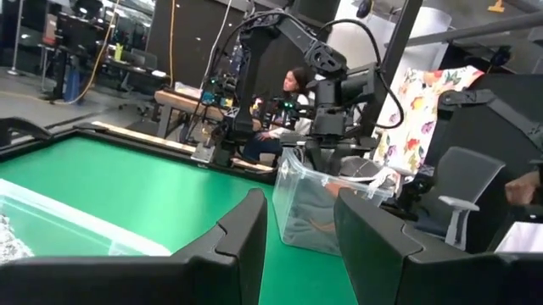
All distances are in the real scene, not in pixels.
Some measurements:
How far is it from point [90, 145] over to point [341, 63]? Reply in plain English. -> Measured point to point, point [90, 145] and point [341, 63] are 682 mm apart.
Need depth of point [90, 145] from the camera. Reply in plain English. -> Seen from the camera, point [90, 145] lies at a depth of 741 mm.
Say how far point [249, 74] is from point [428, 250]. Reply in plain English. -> The Euclidean distance from point [249, 74] to point [428, 250] measures 694 mm.
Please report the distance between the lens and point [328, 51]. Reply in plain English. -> Relative to the camera, point [328, 51] sits at a depth of 524 mm.
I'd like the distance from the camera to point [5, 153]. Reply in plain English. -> Seen from the camera, point [5, 153] lies at a depth of 530 mm.
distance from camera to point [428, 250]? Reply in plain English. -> The camera depth at point [428, 250] is 60 mm.
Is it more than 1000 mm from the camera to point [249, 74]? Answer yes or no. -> No
